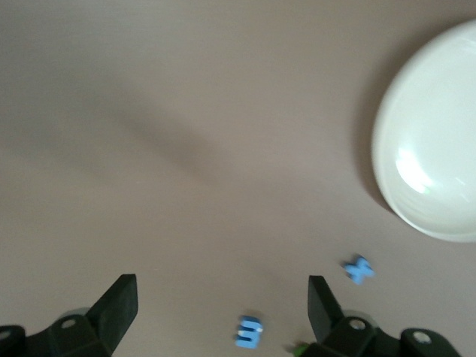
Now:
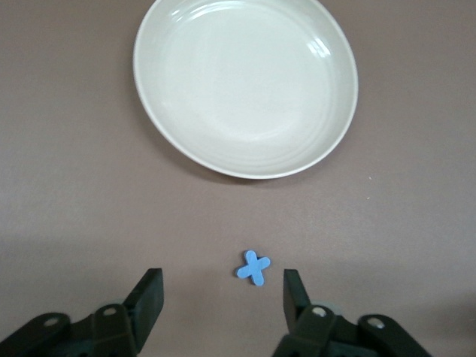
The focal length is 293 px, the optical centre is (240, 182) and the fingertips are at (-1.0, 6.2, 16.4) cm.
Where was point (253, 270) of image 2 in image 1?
[358, 272]
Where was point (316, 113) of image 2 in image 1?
out of view
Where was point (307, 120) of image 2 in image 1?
out of view
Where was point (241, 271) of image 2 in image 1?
[348, 267]
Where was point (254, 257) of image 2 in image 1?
[364, 264]
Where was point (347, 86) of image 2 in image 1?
out of view
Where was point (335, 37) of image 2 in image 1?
out of view
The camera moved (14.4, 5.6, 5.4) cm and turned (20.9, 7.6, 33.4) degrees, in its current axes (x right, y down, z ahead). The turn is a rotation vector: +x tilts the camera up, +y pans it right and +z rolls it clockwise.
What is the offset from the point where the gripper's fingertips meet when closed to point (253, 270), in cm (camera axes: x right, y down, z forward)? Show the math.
Match in image 1: (358, 272)
Lens distortion: small
Without the rotation = (358, 272) rotated by (-20.9, -7.6, -33.4) degrees = (394, 310)
Disparity in x = 394 - 253 = 141 px
Pixels from centre = 394 - 240 = 154 px
Depth = (focal length × move right - pixels from centre × move ahead) / disparity = (293 × 14.4 - 154 × 5.4) / 141 = (4219.2 - 831.6) / 141 = 3387.6 / 141 = 24.0 cm
Right of the camera = (x - centre x) × depth / focal length = (253 - 240) × 24.0 / 293 = 1.1 cm
Down from the camera = (y - centre y) × depth / focal length = (270 - 182) × 24.0 / 293 = 7.2 cm
From the fingertips = (right, down, depth) - fingertips = (1.1, 7.2, 24.0) - (-1.0, 6.2, 16.4) = (2.1, 1.0, 7.6) cm
Would closing now pinch that exact spot? no
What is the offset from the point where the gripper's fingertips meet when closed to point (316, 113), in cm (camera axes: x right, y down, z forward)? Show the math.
Match in image 1: out of view, so can't triangulate
Estimated depth ≈ 27.8 cm
Right of the camera = (x - centre x) × depth / focal length = (316 - 240) × 27.8 / 293 = 7.2 cm
Down from the camera = (y - centre y) × depth / focal length = (113 - 182) × 27.8 / 293 = -6.5 cm
From the fingertips = (right, down, depth) - fingertips = (7.2, -6.5, 27.8) - (-1.0, 6.2, 16.4) = (8.2, -12.7, 11.4) cm
Would closing now pinch that exact spot? no
